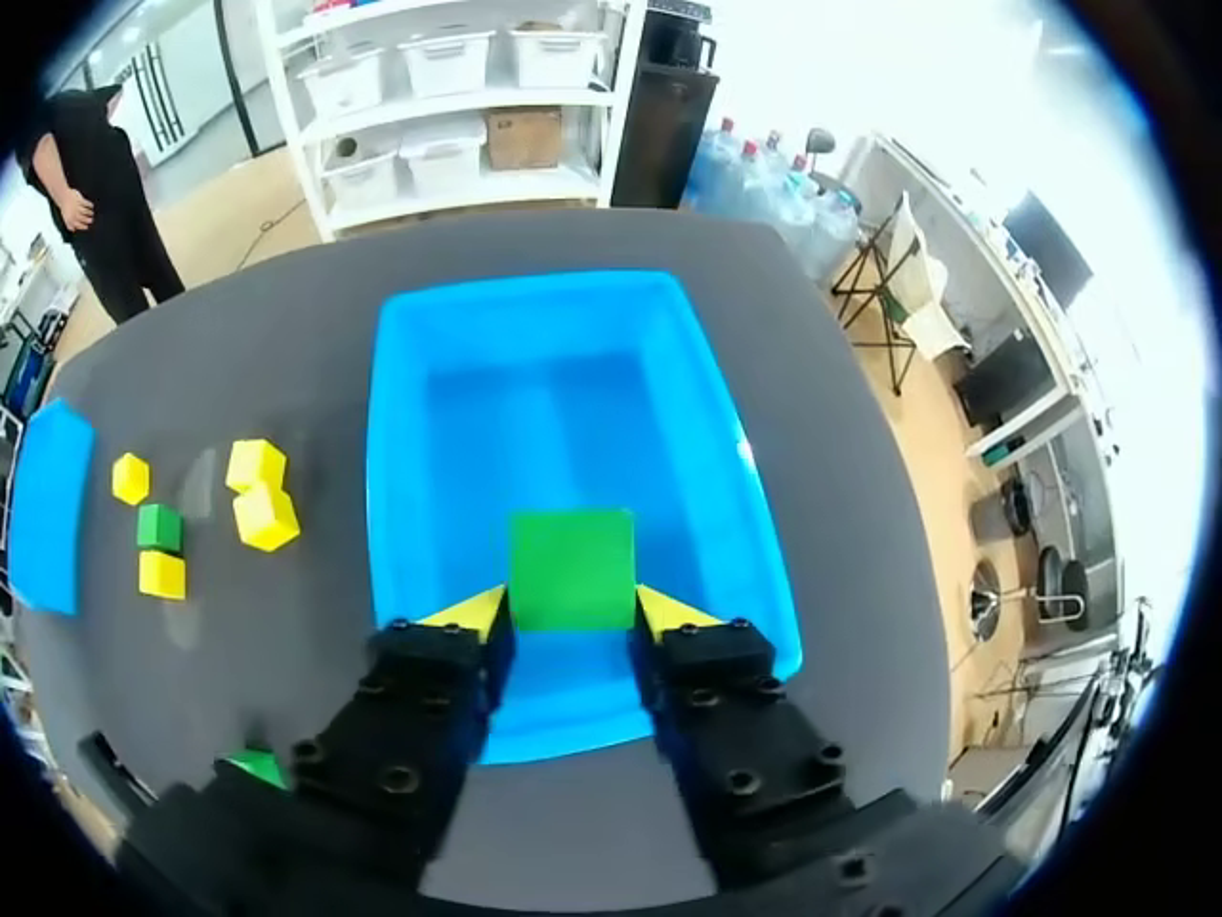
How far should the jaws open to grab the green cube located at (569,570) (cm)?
3.6 centimetres.

